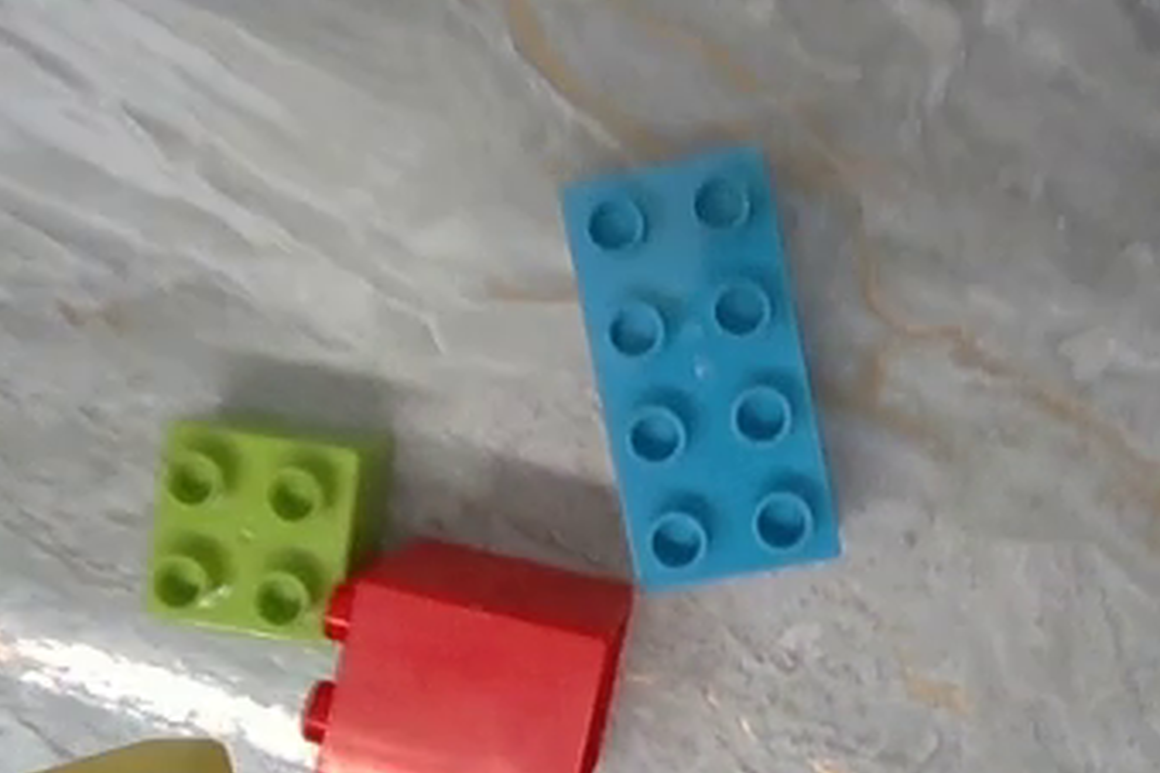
### Which of the red brick at (467, 682) or the small green brick at (265, 528) could be slid left, as the camera sees it, without getting any closer to the other?
The small green brick.

### Would sliding the small green brick at (265, 528) leftward in the image start closing the horizontal gap to the red brick at (467, 682)?
No.

